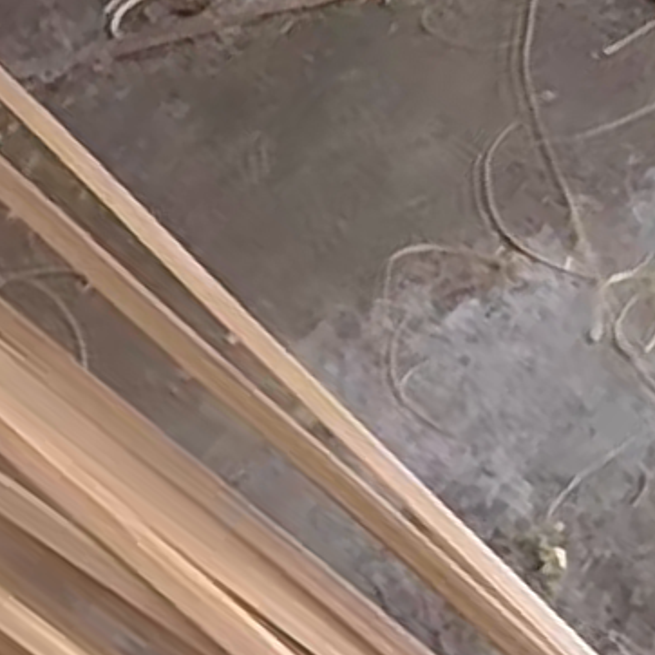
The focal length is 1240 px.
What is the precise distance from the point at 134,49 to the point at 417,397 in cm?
34.4

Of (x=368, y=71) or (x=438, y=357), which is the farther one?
(x=368, y=71)

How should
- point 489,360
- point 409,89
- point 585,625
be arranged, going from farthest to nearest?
point 409,89
point 489,360
point 585,625

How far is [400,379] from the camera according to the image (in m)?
0.777

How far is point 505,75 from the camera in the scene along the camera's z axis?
85.7 centimetres

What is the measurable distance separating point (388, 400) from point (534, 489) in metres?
0.106

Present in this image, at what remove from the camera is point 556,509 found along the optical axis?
28.68 inches

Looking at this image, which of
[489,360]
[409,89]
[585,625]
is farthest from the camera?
[409,89]

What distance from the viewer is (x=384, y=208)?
32.66 inches

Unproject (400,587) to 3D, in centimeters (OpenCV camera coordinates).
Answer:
(4.2, 14.8, 71.8)

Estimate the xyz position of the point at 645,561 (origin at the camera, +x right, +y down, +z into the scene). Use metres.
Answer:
(0.183, 0.135, 0.713)

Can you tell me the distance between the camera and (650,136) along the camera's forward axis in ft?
2.694

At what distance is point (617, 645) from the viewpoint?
697mm

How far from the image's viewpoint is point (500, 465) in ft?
2.453

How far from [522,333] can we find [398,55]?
0.234 meters

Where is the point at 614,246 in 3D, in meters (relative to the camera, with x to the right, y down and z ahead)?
(0.187, -0.052, 0.794)

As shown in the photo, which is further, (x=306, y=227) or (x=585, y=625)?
(x=306, y=227)

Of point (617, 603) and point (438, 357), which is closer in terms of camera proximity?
point (617, 603)

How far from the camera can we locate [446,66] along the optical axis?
2.849 feet

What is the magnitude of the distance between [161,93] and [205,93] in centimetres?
3.2

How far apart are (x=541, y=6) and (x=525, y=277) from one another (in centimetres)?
21.9

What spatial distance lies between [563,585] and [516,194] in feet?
0.853

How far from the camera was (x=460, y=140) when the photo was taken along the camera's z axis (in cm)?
84.3
